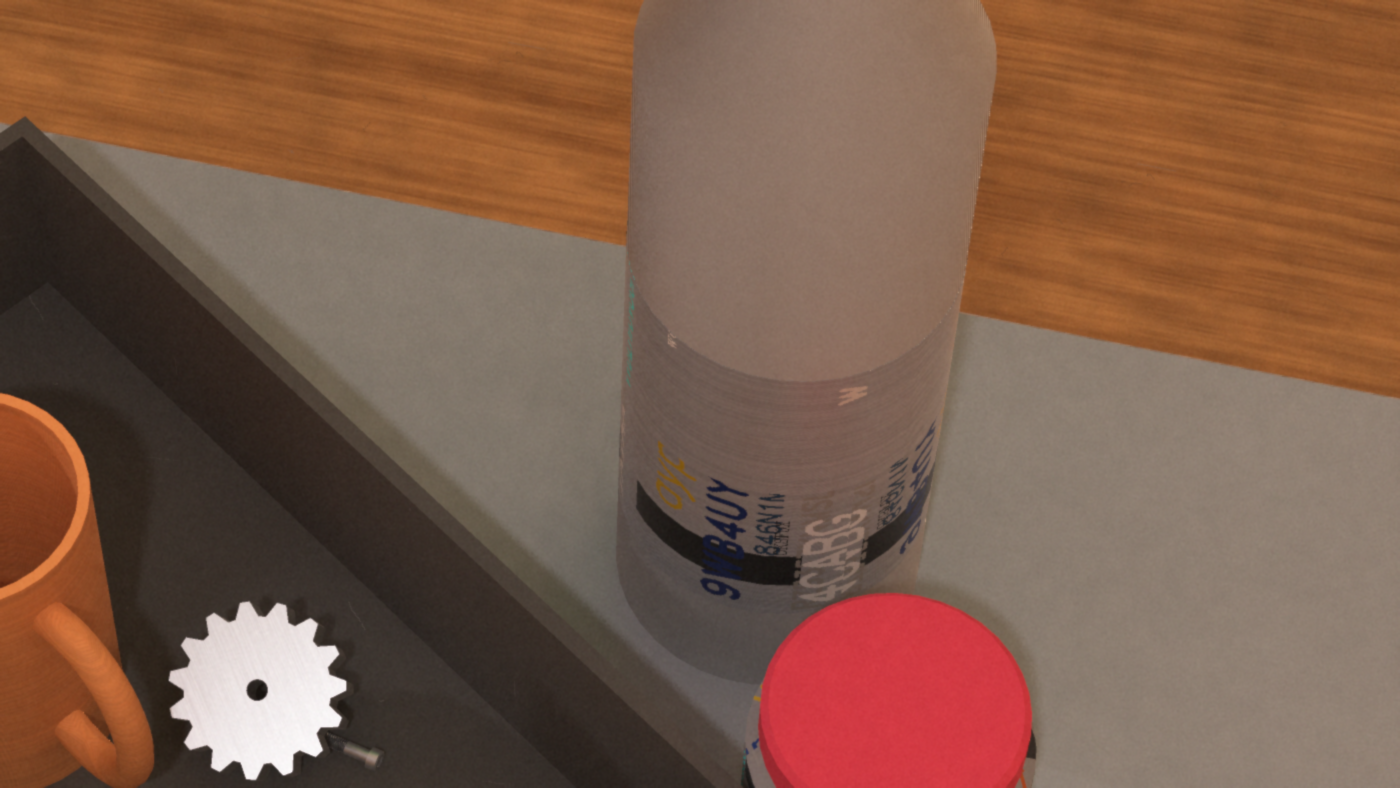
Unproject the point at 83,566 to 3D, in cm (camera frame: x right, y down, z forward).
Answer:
(-16.1, 4.5, 103.2)

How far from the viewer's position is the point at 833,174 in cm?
92.6

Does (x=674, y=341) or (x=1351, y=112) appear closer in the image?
(x=674, y=341)

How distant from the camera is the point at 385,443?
116.3 centimetres

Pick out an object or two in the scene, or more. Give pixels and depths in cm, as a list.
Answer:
- bolt (356, 751): 109.7 cm
- gear (237, 679): 107.9 cm

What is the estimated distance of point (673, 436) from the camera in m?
1.037

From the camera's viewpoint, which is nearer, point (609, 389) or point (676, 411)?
point (676, 411)

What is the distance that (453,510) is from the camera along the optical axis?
1.151 metres

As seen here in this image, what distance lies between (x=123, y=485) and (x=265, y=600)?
58 mm

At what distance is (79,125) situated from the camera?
2.289 metres

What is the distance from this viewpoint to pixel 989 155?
7.549 ft

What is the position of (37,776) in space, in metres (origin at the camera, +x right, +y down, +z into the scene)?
(-0.182, 0.105, 1.087)

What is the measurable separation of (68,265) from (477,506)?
14.1cm

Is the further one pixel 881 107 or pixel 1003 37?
pixel 1003 37

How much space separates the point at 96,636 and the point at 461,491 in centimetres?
16.3

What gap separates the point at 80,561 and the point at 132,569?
0.344 ft

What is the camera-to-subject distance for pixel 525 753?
3.622 ft

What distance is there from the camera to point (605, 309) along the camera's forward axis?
1.192 m
